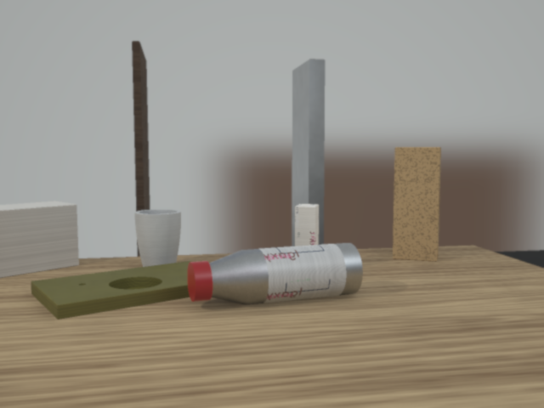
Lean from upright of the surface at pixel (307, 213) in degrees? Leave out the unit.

0

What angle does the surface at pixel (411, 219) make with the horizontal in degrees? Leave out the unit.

90

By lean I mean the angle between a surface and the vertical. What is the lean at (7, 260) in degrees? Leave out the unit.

0

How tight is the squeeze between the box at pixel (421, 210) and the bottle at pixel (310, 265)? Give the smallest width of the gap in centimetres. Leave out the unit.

14.6

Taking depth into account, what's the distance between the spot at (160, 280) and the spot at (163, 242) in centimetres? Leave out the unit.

7.6

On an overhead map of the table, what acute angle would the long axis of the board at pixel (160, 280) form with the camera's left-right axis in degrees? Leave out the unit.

35

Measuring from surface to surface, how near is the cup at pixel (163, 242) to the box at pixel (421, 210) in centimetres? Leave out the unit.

23.0

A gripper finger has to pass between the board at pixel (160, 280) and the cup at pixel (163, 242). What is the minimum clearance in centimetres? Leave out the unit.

1.2

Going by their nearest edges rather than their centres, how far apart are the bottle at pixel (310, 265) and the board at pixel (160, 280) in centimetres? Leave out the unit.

1.9

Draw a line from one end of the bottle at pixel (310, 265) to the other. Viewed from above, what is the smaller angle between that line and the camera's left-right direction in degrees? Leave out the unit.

20

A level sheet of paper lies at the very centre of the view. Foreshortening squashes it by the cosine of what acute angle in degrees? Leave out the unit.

84

